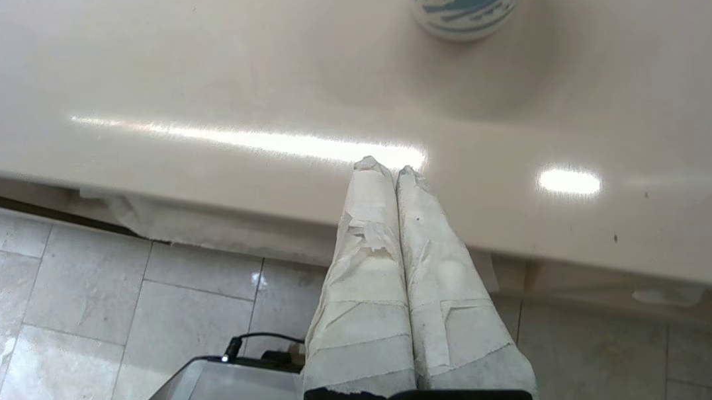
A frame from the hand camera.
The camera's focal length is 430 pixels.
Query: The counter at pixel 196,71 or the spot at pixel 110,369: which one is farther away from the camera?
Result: Comparing the counter at pixel 196,71 with the spot at pixel 110,369, the object at greater depth is the spot at pixel 110,369.
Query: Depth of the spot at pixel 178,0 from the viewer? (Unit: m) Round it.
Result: The spot at pixel 178,0 lies at roughly 0.23 m from the camera.
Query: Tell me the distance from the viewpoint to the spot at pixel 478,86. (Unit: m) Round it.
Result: Along the camera's viewing axis, the spot at pixel 478,86 is 0.21 m out.
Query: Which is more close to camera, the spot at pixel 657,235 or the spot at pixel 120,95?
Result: Of the spot at pixel 657,235 and the spot at pixel 120,95, the shallower in depth is the spot at pixel 657,235.
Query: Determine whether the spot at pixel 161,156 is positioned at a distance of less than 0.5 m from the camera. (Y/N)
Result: Y
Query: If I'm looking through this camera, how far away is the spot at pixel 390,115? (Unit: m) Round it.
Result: The spot at pixel 390,115 sits 0.21 m from the camera.
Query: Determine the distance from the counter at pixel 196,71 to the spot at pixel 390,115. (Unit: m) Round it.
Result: The distance of the counter at pixel 196,71 from the spot at pixel 390,115 is about 0.10 m.
